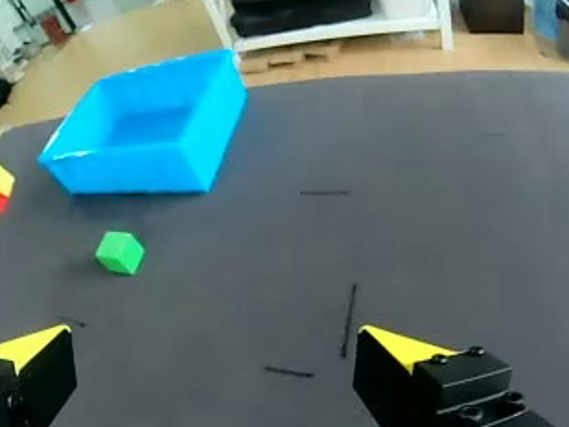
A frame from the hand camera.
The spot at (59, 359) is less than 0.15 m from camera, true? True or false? true
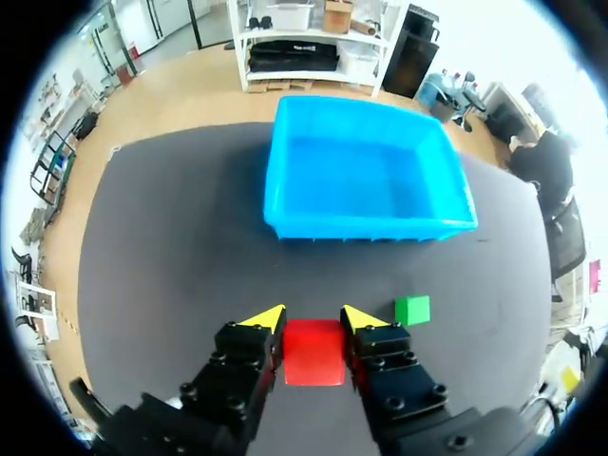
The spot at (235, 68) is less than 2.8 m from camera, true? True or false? true
